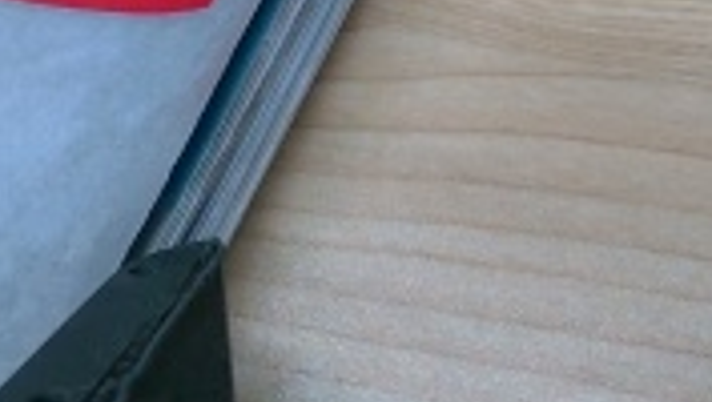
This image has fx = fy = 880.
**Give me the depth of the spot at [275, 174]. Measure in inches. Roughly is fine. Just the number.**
5

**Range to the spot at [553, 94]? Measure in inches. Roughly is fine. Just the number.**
5

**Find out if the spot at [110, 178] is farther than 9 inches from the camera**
No.

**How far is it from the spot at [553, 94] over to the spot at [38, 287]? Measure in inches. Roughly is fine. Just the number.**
3

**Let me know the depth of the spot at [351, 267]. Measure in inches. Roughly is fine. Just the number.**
5

